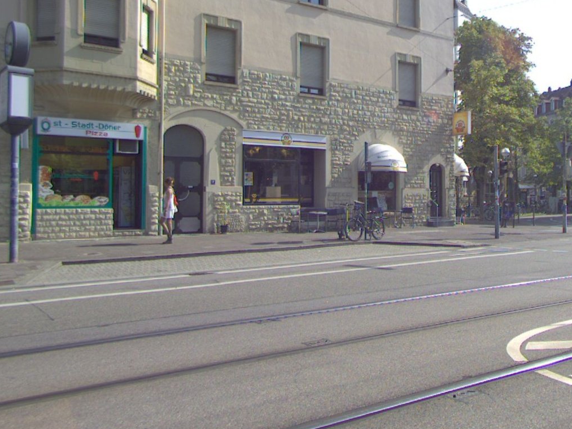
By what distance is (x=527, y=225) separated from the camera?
1007 inches

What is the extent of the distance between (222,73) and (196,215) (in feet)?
16.3

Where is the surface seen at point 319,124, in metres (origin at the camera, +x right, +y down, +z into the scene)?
(1.34, -3.44, 21.96)

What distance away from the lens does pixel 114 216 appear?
64.8ft

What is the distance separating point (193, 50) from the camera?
761 inches

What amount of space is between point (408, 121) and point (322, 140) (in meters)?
4.68

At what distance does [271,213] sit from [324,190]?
8.10 ft

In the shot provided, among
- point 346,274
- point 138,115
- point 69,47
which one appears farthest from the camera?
point 138,115

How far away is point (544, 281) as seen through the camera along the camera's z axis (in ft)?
29.0

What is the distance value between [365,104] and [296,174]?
4.97m

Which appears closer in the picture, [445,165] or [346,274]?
[346,274]

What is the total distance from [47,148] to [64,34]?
5362 mm

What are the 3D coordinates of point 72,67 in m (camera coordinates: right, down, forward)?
(-6.01, -4.04, 16.47)

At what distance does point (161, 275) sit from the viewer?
38.8ft

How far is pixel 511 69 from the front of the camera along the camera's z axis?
38536 mm

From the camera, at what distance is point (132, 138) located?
18.4 m

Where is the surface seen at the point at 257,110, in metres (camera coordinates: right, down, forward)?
(-1.02, -3.70, 20.61)

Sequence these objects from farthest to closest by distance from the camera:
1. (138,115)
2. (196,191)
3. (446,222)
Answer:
1. (446,222)
2. (196,191)
3. (138,115)

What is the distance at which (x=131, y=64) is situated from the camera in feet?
56.9

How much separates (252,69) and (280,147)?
182 inches

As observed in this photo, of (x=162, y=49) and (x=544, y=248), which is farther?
(x=162, y=49)

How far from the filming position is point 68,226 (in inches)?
693
